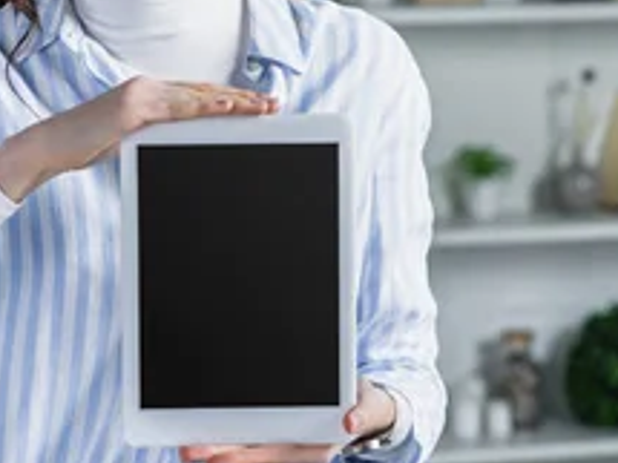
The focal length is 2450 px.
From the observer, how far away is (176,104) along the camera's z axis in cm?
171

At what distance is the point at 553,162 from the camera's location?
14.8ft

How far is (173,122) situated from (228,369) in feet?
0.58

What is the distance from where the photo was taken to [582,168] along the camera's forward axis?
4417 mm

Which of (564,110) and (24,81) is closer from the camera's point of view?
(24,81)

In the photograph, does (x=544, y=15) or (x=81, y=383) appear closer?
(x=81, y=383)

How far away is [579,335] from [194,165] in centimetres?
295

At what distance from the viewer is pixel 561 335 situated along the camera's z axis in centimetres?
460

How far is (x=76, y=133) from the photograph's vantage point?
1.71 m

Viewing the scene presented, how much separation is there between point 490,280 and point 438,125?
12.3 inches

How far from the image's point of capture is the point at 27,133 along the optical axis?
1740 mm

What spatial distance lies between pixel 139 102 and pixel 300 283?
0.17 m

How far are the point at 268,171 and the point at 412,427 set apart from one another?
277 millimetres

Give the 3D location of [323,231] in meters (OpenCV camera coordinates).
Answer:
(0.01, 0.00, 1.72)

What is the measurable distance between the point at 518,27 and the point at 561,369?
0.65 metres

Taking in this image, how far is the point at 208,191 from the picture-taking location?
169 cm

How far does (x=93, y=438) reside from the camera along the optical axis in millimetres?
1902

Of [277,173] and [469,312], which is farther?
[469,312]

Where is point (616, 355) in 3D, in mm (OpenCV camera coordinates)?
(554, 223, 4415)

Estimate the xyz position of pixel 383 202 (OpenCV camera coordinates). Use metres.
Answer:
(0.06, -0.02, 2.00)

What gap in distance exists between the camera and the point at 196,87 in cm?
172
